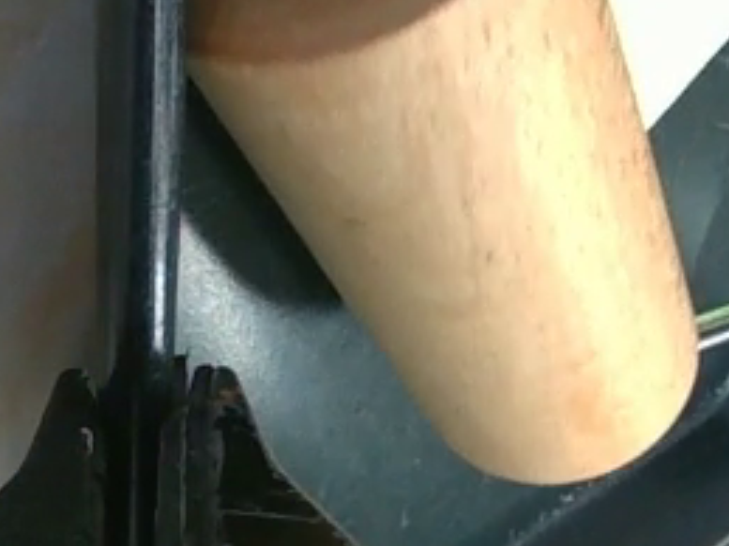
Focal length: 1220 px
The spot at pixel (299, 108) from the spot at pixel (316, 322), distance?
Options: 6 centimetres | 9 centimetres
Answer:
6 centimetres
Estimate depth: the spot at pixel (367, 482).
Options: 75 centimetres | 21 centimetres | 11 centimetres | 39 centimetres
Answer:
21 centimetres
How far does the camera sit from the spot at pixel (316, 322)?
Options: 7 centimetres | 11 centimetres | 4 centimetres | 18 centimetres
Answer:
18 centimetres
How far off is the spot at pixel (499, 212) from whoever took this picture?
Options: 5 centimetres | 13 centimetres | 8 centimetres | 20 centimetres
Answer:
13 centimetres
